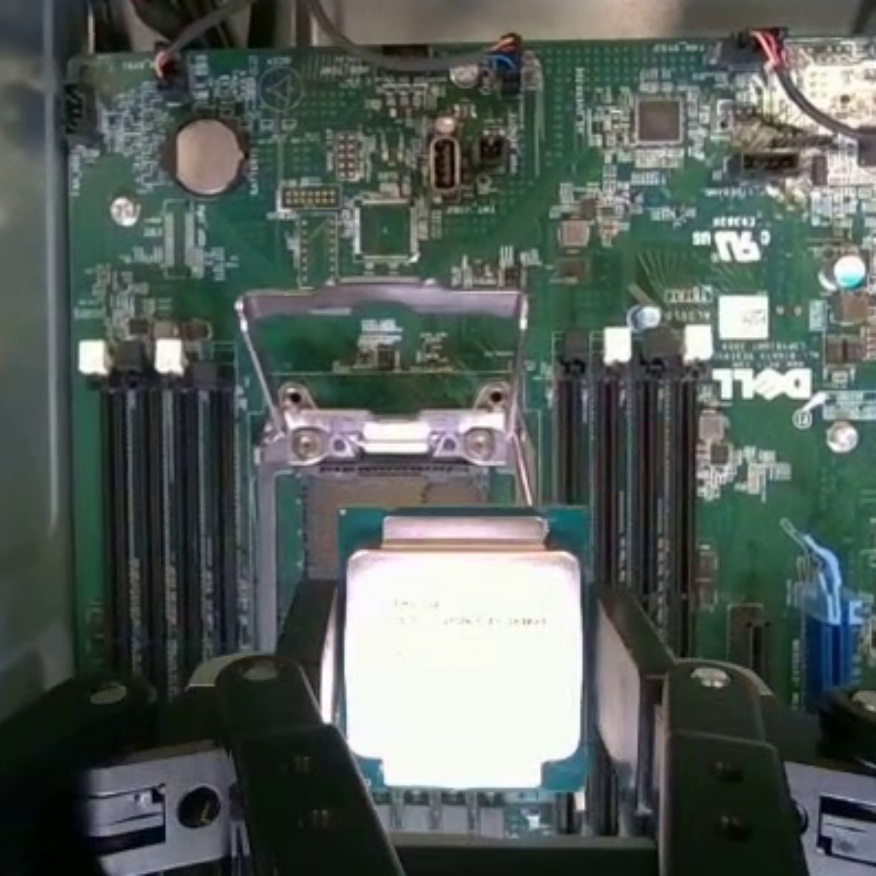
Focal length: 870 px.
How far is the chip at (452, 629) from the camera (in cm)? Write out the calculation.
True size ≈ 4.4 cm
Edge pixels: (452, 515), (452, 791)
Size in pixels = 791 - 515 = 276 px
Distance from the camera = focal length × true size / size in pixels = 870 × 4.4 / 276 = 13.9 cm
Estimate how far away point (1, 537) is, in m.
0.210
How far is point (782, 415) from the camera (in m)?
0.232
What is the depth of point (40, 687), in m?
0.234
